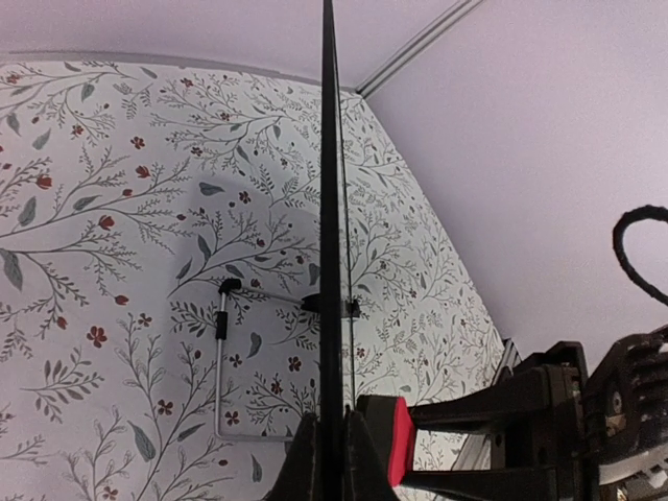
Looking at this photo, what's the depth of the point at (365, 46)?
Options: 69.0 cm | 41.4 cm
69.0 cm

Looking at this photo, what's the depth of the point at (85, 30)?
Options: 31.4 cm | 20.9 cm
31.4 cm

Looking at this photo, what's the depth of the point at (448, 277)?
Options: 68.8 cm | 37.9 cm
68.8 cm

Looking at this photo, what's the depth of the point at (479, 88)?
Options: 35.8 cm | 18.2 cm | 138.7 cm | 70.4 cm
70.4 cm

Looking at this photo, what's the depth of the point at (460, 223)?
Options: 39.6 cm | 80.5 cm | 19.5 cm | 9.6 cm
80.5 cm

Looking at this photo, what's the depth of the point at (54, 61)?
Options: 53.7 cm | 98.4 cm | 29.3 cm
29.3 cm

